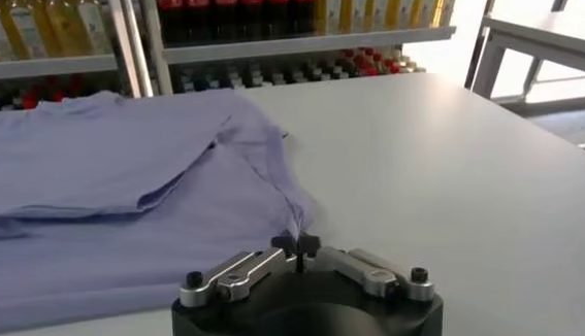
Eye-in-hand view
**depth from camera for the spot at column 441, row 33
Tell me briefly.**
Its depth is about 1048 mm.

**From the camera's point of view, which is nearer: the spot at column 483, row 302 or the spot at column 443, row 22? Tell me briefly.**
The spot at column 483, row 302 is closest.

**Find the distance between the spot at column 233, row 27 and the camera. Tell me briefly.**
923 mm.

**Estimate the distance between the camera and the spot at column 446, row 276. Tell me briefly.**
The depth is 211 mm.

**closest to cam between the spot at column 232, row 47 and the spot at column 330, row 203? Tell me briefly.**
Should be the spot at column 330, row 203.

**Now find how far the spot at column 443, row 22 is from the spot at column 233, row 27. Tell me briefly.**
That's roughly 639 mm.

